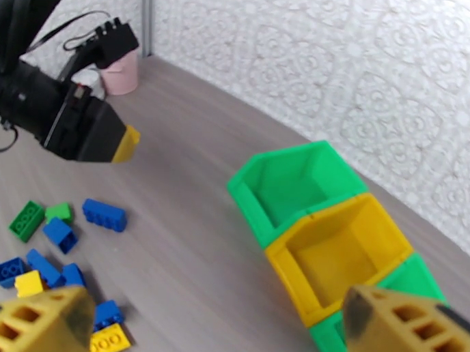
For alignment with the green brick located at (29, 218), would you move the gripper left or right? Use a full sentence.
To center on the green brick located at (29, 218), the arm must translate left.
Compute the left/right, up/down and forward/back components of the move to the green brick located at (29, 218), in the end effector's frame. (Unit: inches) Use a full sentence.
Using the gripper's own axes, the move from the fingertips to the green brick located at (29, 218) is 11.6 in to the left, 5.8 in down and 8.8 in forward.
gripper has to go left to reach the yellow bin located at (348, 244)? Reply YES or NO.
NO.
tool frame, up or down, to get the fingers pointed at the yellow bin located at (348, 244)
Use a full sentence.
For pointing at the yellow bin located at (348, 244), the required vertical shift in the gripper's frame is down.
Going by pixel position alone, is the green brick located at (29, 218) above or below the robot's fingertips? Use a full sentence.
The green brick located at (29, 218) appears above the robot's fingertips in the image.
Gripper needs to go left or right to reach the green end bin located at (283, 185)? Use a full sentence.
Measured against the claw, the green end bin located at (283, 185) lies right.
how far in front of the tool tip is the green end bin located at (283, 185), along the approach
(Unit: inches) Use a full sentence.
The along-axis distance from the fingertips to the green end bin located at (283, 185) works out to 14.0 in.
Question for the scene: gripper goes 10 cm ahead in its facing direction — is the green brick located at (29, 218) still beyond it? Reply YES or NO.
YES.
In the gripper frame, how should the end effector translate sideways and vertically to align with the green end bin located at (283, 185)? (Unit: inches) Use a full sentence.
The sideways and vertical offset from the gripper's axis to the green end bin located at (283, 185) is 4.1 in to the right and 6.4 in down.
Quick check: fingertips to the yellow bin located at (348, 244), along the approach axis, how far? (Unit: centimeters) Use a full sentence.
Only counting the approach direction, the yellow bin located at (348, 244) is forward of the fingertip plane by 24.7 cm.
